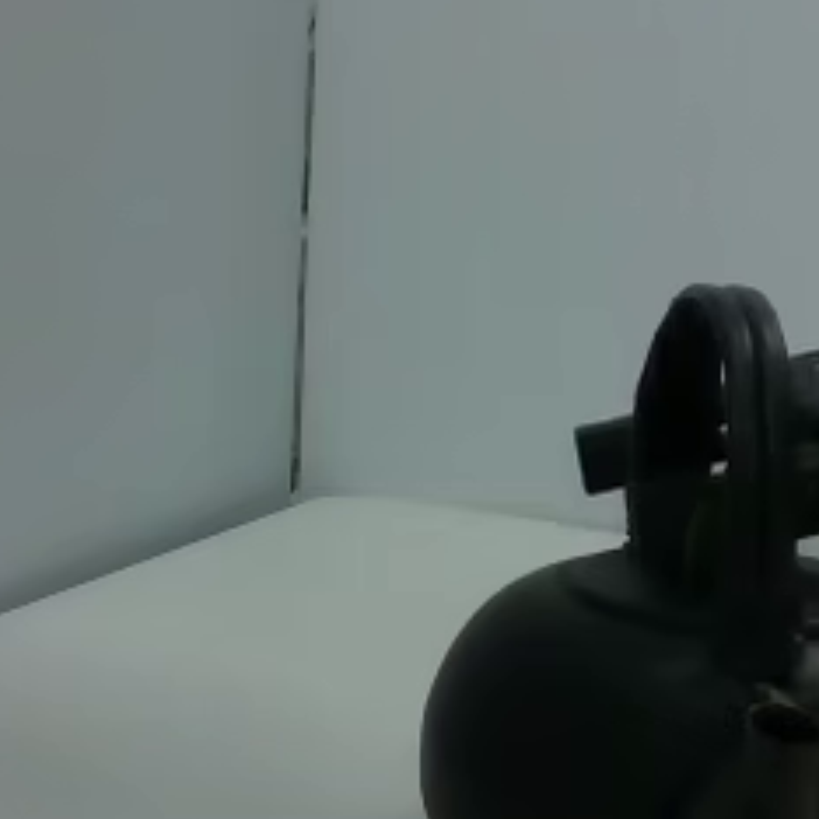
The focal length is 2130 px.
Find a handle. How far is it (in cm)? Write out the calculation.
Location: (712, 372)
Edge pixels: (705, 288), (715, 655)
Span in the image = sqrt((715 - 705)^2 + (655 - 288)^2) = 367 px
Physical span ≈ 8.2 cm
Distance = focal length * physical span / span in the image = 2130 * 8.2 / 367 = 47.6 cm
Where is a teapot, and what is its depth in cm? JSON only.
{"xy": [729, 771], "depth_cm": 43.0}
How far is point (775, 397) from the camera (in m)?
0.45
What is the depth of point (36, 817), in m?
0.58
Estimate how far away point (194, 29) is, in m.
0.85
